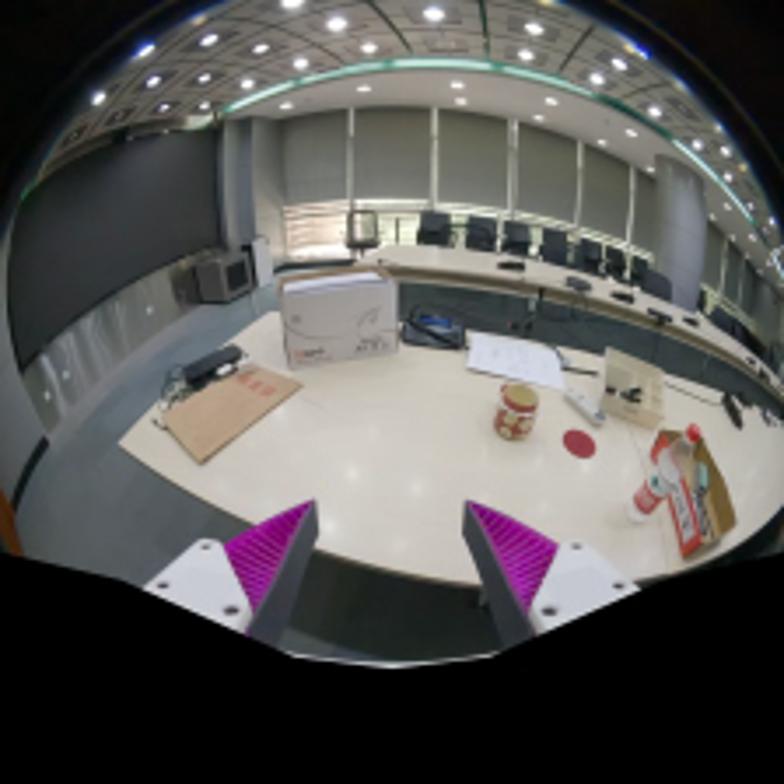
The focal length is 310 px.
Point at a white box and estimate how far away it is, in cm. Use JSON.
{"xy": [341, 320], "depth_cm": 78.6}
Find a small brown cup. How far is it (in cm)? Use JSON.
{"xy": [519, 411], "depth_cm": 56.9}
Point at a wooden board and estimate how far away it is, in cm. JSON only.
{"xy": [232, 411], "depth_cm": 66.8}
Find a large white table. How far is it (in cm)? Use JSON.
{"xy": [369, 439], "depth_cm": 61.8}
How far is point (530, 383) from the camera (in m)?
0.783
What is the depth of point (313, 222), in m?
4.648
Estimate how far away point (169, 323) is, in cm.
291.5
